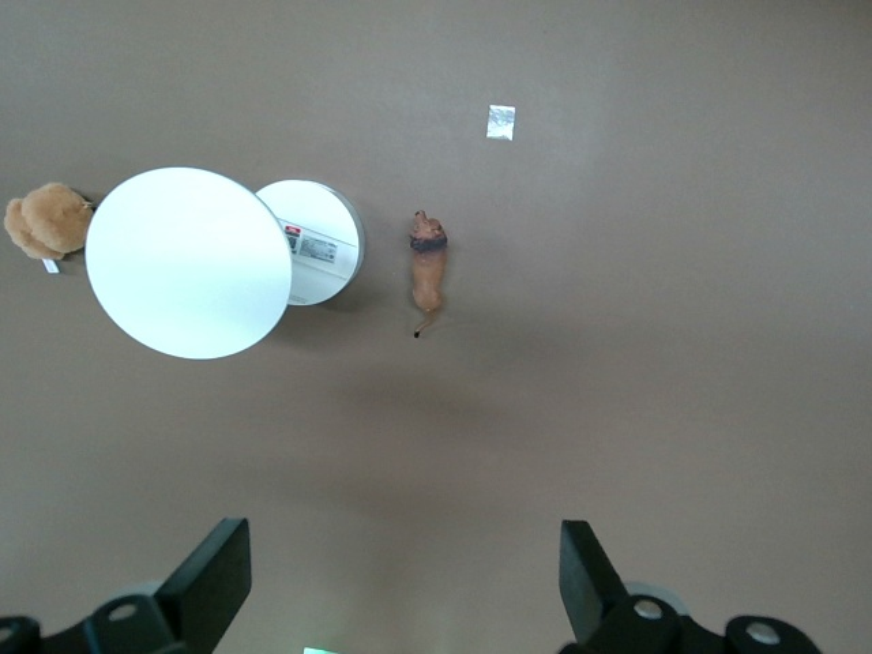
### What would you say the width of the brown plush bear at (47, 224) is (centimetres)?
Approximately 7.8 centimeters

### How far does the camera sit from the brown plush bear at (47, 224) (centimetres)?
Approximately 48.8 centimeters

